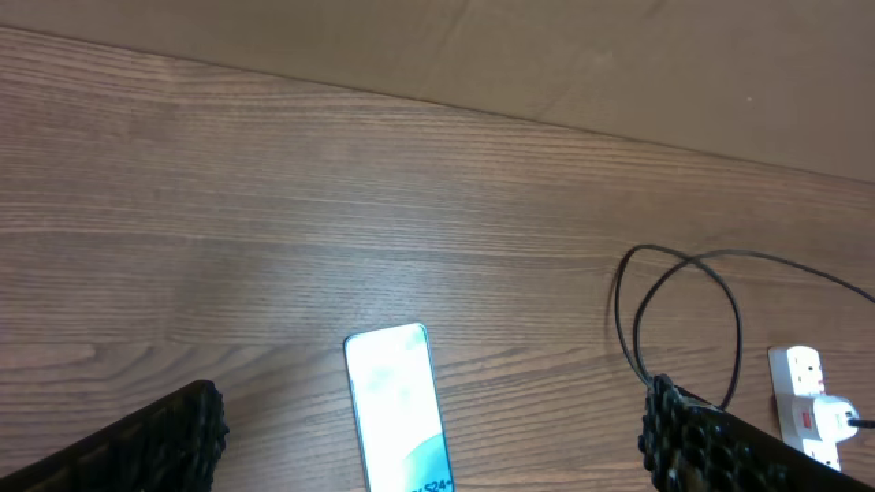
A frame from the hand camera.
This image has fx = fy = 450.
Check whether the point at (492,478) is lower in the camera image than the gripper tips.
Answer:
Yes.
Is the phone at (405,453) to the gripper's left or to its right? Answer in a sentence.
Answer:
Compared with the jaws, the phone is off to the left.
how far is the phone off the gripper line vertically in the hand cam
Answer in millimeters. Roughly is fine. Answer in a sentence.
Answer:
In the end effector's frame, the phone's up/down displacement from the approach line is 261 mm down.
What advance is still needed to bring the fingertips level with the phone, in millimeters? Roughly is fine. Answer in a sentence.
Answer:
The forward offset of the phone from the gripper's fingertips along the gripper's axis is 198 mm.
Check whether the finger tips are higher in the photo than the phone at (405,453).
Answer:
Yes.
